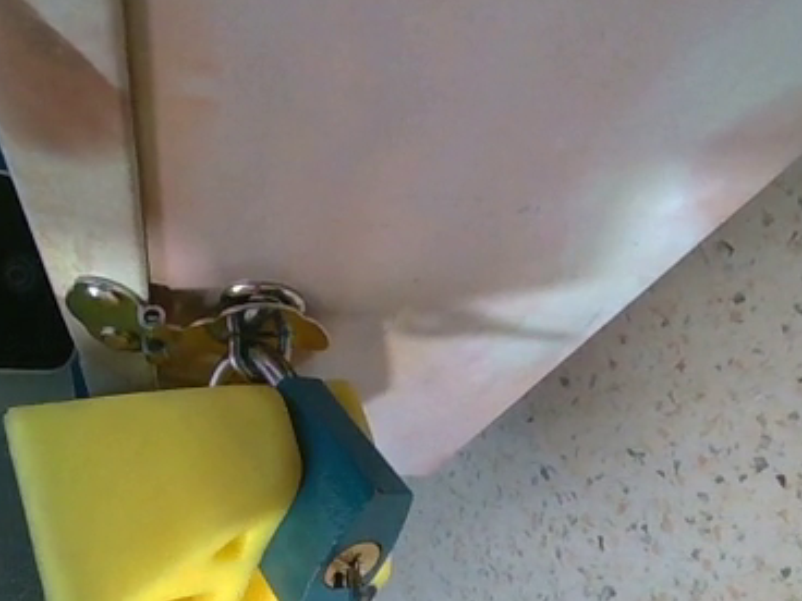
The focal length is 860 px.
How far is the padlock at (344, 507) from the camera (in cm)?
10.4
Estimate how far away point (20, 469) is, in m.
0.113
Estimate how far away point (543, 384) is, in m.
0.230
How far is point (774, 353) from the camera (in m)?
0.154
